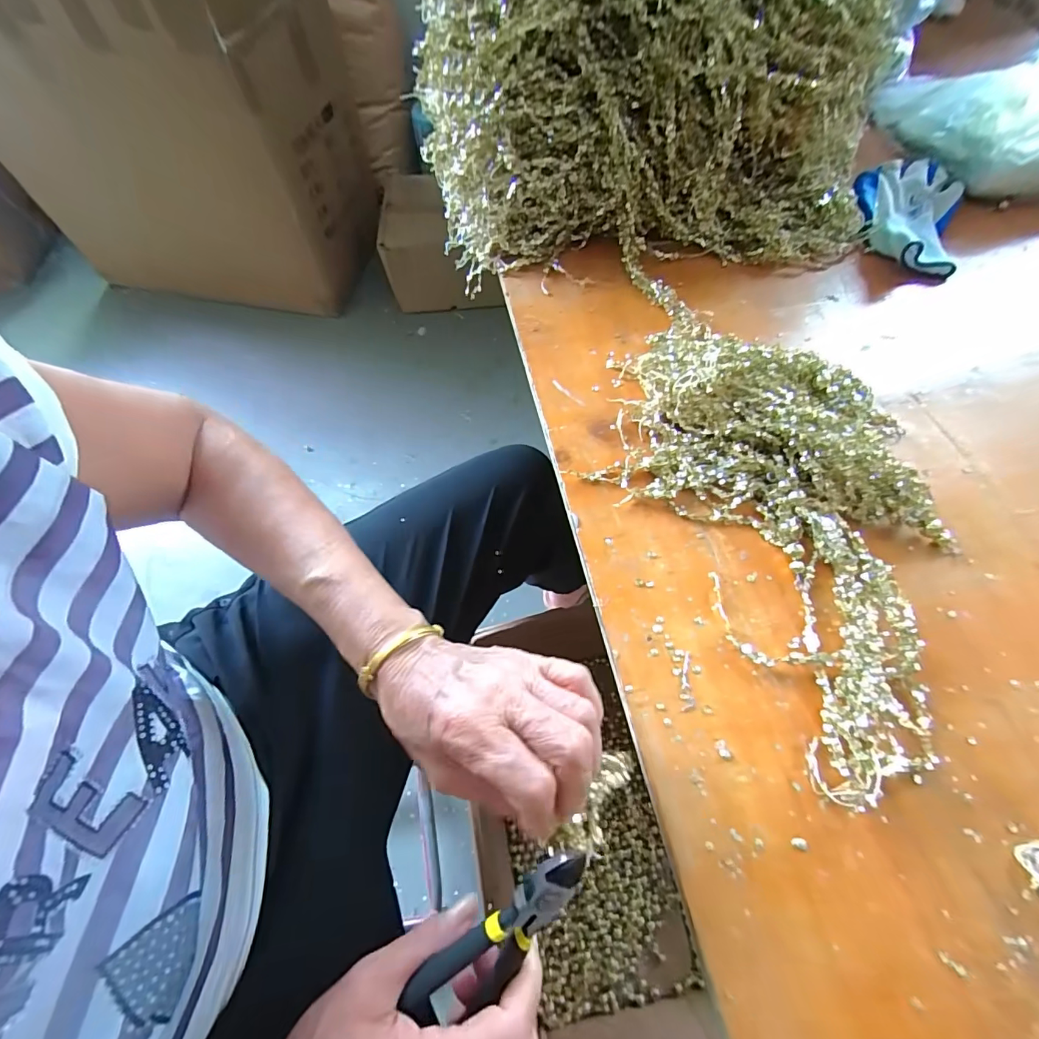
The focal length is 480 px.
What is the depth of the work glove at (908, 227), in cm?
49.5
